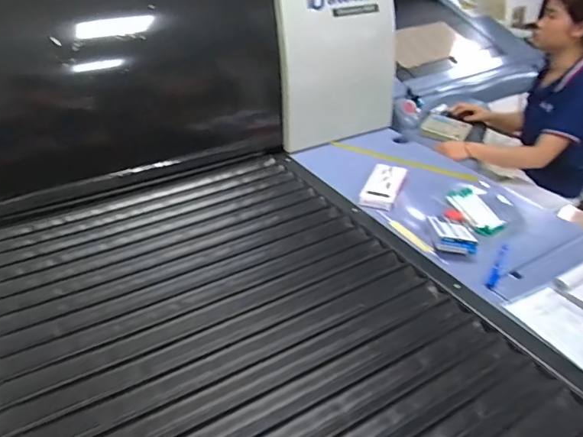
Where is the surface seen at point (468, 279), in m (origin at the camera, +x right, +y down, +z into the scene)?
(0.308, 0.107, 0.791)

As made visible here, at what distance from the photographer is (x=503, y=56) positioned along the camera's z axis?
2395 millimetres

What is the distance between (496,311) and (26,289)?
2.651 feet

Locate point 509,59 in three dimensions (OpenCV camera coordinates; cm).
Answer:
(112.7, -82.3, 235.4)

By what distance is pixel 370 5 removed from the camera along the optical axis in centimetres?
114.0

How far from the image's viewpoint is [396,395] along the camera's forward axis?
24.48 inches

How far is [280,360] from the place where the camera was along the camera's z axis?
682 mm

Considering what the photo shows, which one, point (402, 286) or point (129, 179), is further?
point (129, 179)

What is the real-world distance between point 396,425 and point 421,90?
1761 mm

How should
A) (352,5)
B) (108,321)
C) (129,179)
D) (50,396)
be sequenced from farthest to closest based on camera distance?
(352,5) > (129,179) > (108,321) > (50,396)

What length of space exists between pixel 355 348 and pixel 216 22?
3.199 feet

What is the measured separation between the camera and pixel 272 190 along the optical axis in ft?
3.442

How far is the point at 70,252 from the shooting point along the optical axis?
2.754 feet

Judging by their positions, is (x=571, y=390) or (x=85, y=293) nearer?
(x=571, y=390)

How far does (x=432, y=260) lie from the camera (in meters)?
0.838

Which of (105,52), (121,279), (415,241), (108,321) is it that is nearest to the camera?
(108,321)

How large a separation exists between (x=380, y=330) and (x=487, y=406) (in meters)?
0.181

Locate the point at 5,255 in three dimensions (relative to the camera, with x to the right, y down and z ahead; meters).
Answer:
(-0.557, 0.072, 0.827)

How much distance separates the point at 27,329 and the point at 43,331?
2.8 centimetres

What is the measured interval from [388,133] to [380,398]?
815mm

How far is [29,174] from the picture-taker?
183.9 centimetres

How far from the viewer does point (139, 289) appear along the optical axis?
0.787 metres

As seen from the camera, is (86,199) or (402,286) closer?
(402,286)
